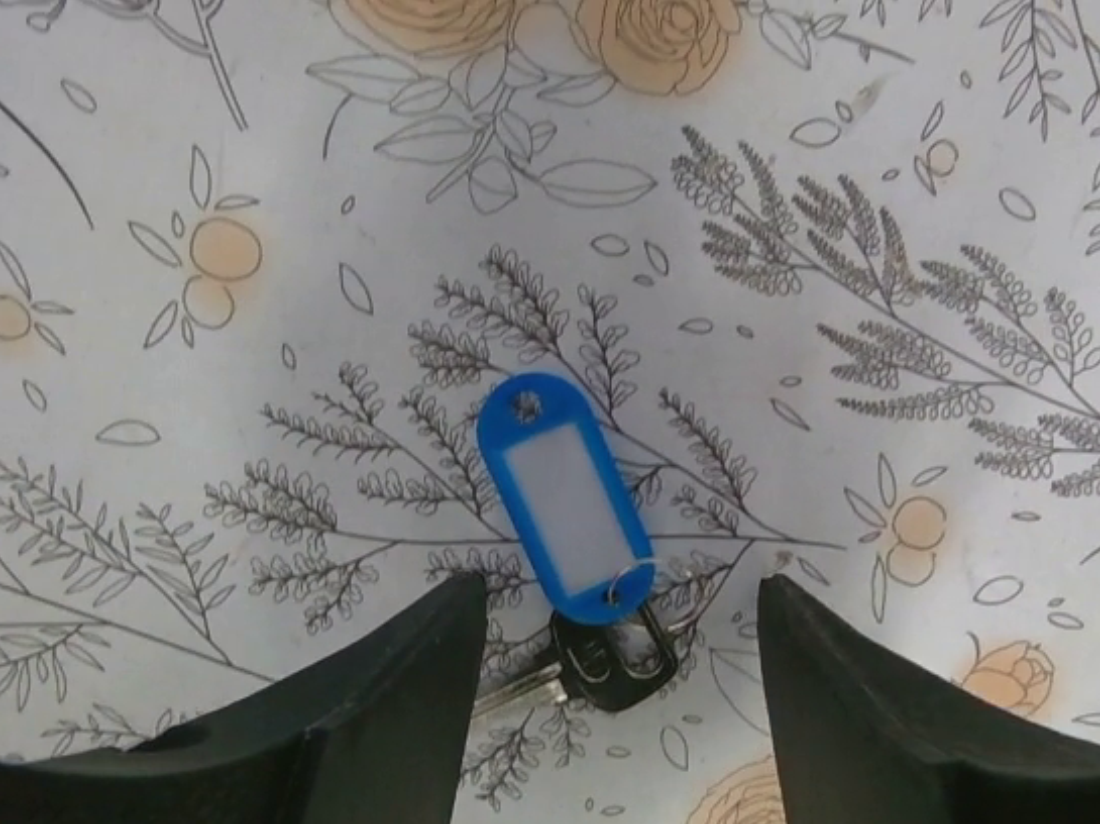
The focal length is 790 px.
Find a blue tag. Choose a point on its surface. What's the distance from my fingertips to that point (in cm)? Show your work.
Where the fingertips would meet: pixel (616, 589), depth ≈ 14.9 cm
Blue tag: pixel (543, 449), depth ≈ 14.4 cm
Forward = object depth − fingertip depth = 14.4 − 14.9 = -0.5 cm
Right of the fingertips ≈ -1.3 cm
Down from the fingertips ≈ -2.6 cm
Total distance = √(forward² + right² + down²) = √((-0.5)² + (-1.3)² + (-2.6)²) = 2.9 cm
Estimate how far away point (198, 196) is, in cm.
13.9
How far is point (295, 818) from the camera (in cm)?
6.8
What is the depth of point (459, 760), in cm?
12.9
